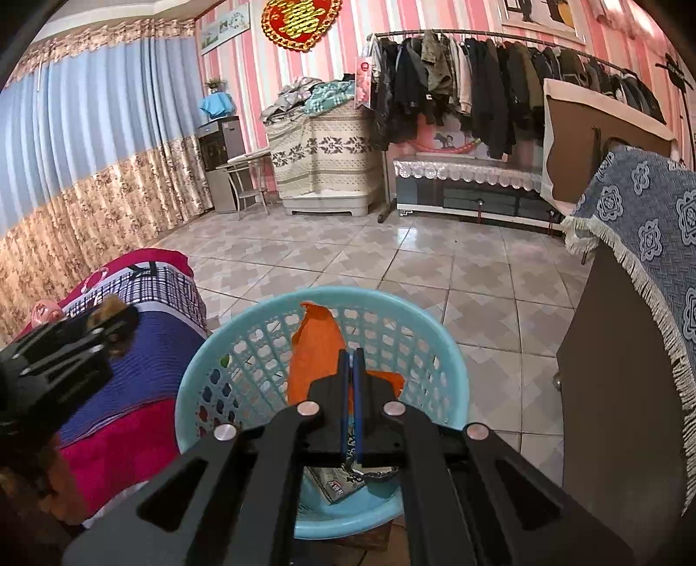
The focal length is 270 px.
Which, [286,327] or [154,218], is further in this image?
[154,218]

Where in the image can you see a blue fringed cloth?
(644, 270)

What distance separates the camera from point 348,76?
1.607m

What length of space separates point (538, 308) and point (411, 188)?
1.172 m

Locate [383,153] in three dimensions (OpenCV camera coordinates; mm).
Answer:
(260, -1004, 1855)

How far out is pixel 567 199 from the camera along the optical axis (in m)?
1.061

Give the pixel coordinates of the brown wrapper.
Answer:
[110,302]

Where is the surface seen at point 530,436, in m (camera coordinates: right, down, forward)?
(0.492, 0.406, 0.517)

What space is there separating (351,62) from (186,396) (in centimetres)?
238.4

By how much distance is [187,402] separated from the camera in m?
0.191

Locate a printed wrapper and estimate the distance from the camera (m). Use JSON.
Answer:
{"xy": [344, 483], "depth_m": 0.288}

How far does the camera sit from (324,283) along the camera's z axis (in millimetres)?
1244

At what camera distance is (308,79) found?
162.1 centimetres

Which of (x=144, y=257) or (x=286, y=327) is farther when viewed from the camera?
(x=144, y=257)

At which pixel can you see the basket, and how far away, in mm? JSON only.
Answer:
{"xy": [270, 305], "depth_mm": 292}

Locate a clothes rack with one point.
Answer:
(484, 32)

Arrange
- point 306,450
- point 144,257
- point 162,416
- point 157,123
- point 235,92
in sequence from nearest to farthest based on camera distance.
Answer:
1. point 306,450
2. point 162,416
3. point 144,257
4. point 157,123
5. point 235,92

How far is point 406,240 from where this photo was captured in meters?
1.520

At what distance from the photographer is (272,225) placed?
2.006 metres

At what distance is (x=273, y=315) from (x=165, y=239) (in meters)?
2.693

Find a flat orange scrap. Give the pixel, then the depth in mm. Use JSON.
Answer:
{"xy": [318, 348], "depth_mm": 156}

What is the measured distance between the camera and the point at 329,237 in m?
1.662

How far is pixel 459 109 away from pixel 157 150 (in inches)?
106.04
